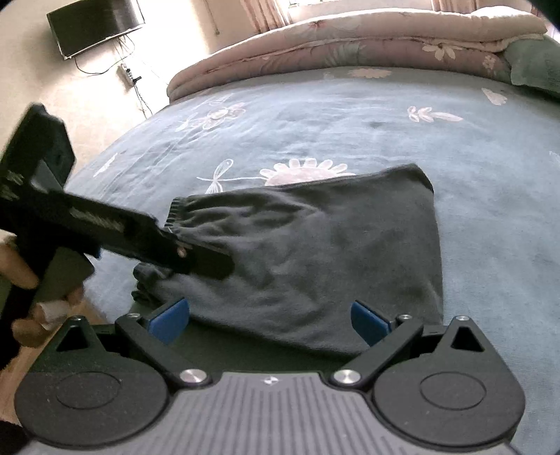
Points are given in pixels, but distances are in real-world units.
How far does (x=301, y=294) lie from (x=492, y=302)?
167mm

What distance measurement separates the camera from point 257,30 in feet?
6.43

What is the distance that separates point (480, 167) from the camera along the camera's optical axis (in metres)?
0.26

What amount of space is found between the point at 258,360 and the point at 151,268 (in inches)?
5.61

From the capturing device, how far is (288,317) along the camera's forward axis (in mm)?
190

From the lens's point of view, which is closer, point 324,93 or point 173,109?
point 324,93

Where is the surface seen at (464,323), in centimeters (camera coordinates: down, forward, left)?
(3.1, 7.4, -7.0)

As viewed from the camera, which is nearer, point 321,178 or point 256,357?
point 256,357

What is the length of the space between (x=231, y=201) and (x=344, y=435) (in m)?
0.28

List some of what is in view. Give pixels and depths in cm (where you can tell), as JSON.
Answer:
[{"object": "rolled pink quilt", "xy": [350, 46], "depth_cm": 71.5}, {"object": "wall TV", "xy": [94, 25]}]

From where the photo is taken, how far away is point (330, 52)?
76.4cm

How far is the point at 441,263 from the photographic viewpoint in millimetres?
198

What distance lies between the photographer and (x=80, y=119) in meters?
1.21

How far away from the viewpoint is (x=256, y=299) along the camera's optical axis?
0.21 metres

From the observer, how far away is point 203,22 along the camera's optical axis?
1788 mm

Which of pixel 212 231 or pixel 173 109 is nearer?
pixel 212 231

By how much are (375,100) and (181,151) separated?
17.73 inches

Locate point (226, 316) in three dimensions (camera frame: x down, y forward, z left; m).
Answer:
(0.061, 0.202, 0.037)
